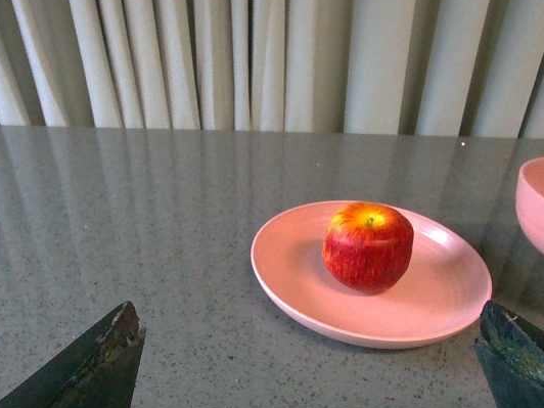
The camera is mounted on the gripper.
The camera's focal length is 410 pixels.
- depth of the spot at column 225, row 350
(A) 48.7 cm (B) 27.8 cm
- (B)
- Please report the distance between the lens and the spot at column 176, row 70.
(A) 128.7 cm (B) 67.8 cm
- (B)
- Given the spot at column 66, row 372 and the spot at column 16, row 268, return the one closer to the camera.
(A) the spot at column 66, row 372 (B) the spot at column 16, row 268
- (A)
- From where the camera stands, is the spot at column 492, row 98 or the spot at column 144, row 363 closer?
(A) the spot at column 144, row 363 (B) the spot at column 492, row 98
- (A)
